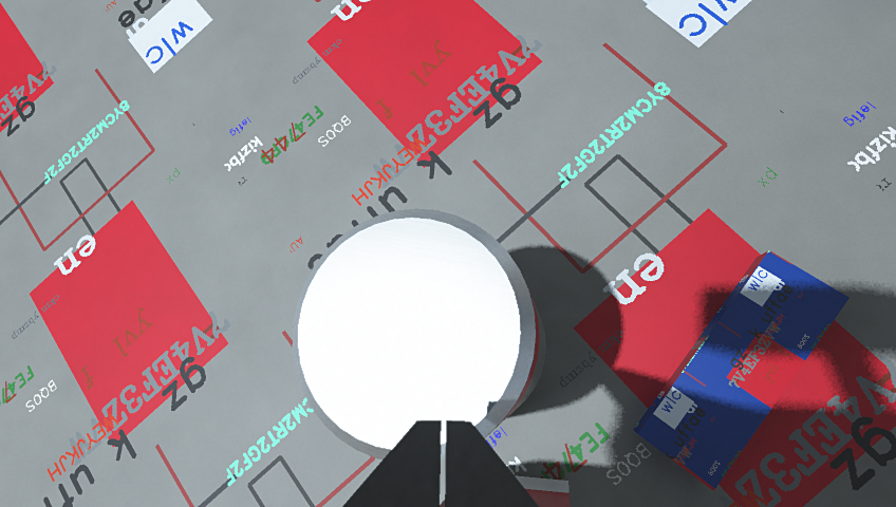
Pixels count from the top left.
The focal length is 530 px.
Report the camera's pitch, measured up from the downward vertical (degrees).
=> about 17 degrees
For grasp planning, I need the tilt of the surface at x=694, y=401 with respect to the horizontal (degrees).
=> about 0 degrees
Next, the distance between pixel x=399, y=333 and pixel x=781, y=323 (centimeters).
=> about 16.4cm
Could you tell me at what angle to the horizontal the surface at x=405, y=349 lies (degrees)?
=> about 0 degrees
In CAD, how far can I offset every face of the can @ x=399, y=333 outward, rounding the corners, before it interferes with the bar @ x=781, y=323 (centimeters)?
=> about 4.6cm
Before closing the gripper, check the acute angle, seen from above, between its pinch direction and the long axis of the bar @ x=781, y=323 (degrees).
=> about 53 degrees
